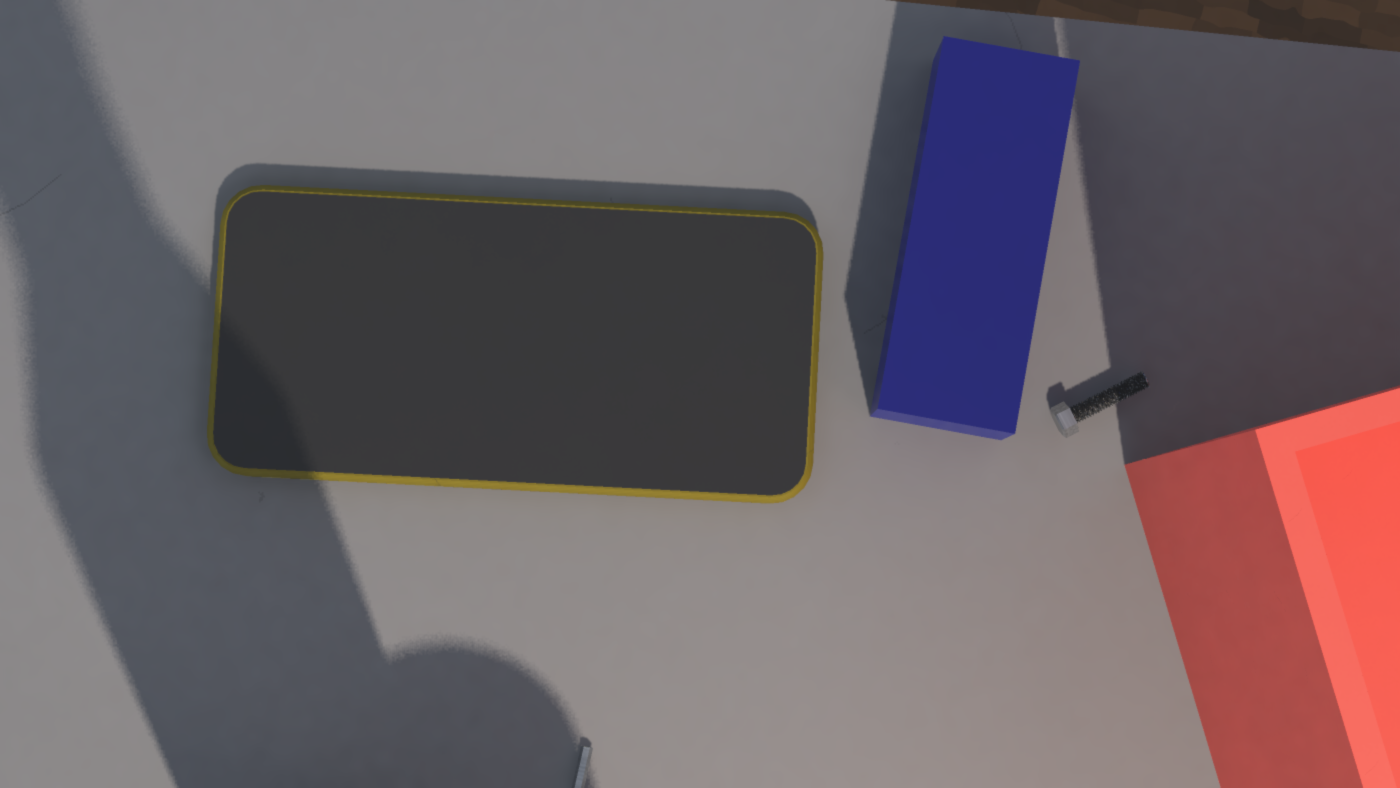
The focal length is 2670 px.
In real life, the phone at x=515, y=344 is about 6.3 in long.
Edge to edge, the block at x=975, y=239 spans 1.5 in.
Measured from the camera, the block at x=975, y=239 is 27.0 in away.
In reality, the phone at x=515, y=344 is 3.0 in wide.
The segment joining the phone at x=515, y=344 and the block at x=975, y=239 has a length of 4.9 in.
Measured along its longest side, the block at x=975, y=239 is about 3.9 in.
